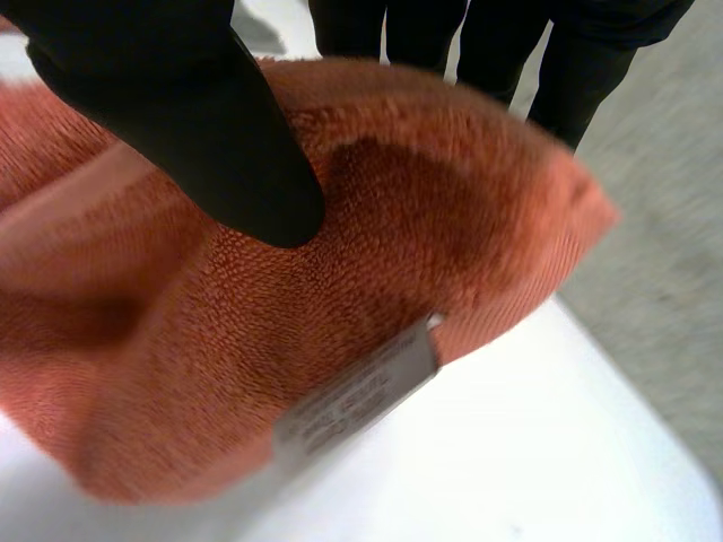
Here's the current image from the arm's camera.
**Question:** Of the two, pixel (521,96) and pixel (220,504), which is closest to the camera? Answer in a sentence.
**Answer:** Pixel (220,504) is closest.

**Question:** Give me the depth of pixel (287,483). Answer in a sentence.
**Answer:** It's about 236 millimeters away.

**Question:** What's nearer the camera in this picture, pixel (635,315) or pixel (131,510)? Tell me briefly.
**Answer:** Pixel (131,510).

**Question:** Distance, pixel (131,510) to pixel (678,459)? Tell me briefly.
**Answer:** Just about 635 millimeters.

